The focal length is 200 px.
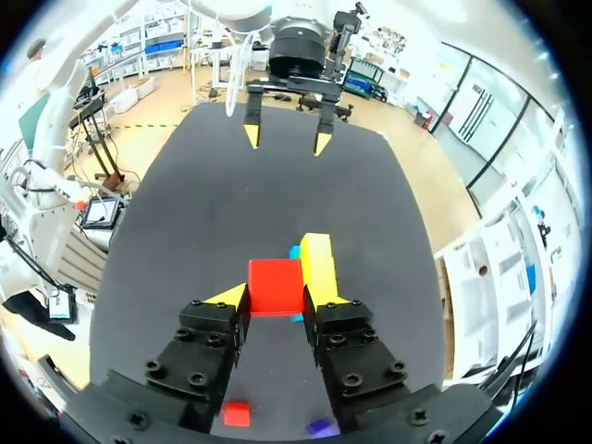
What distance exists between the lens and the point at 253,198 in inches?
14.13

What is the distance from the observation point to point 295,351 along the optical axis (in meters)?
0.226

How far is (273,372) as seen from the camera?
0.669 feet

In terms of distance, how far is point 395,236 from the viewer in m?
0.370

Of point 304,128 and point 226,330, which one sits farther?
point 304,128

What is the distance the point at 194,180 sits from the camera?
357mm

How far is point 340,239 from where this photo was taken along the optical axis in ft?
1.127

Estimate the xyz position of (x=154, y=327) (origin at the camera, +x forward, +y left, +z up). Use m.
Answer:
(0.202, 0.188, -0.162)

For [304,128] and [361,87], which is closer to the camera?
[304,128]

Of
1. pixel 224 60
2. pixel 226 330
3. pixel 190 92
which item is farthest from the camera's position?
pixel 224 60

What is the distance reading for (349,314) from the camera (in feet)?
0.235

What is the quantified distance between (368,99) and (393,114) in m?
0.585

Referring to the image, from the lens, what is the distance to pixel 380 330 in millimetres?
256

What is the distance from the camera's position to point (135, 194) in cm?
31.2

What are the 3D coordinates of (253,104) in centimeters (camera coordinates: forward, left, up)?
(24.6, 4.3, 15.9)

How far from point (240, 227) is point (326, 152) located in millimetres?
304

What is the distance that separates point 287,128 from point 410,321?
55.5 cm

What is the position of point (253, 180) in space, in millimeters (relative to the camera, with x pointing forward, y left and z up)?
(382, 60, 70)

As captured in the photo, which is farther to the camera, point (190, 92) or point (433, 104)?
point (433, 104)

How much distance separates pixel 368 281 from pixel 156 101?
9.953ft

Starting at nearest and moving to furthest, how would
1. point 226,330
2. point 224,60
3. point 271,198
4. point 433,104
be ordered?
point 226,330 < point 271,198 < point 224,60 < point 433,104

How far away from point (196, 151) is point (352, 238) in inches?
15.21

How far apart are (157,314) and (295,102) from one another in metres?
2.758
